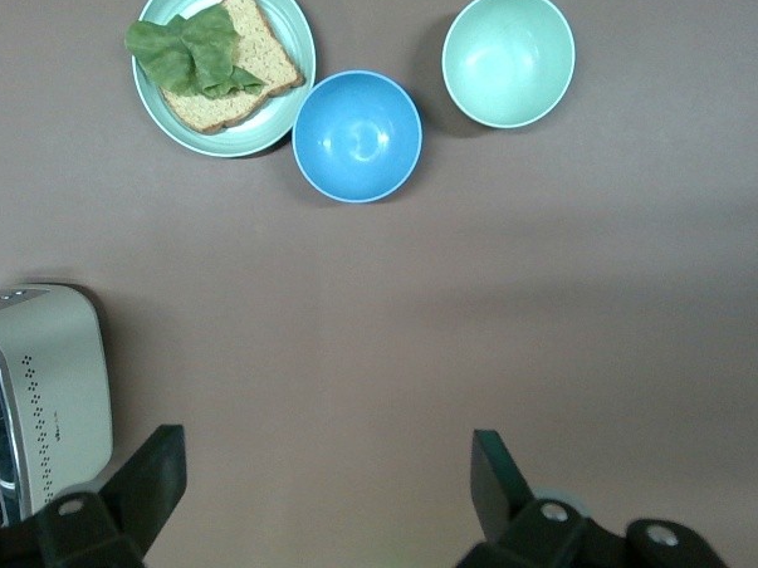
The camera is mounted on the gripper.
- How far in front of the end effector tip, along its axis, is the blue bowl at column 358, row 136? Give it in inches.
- 16.2 in
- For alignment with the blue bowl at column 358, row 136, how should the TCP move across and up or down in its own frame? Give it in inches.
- right 0.3 in, then up 7.2 in
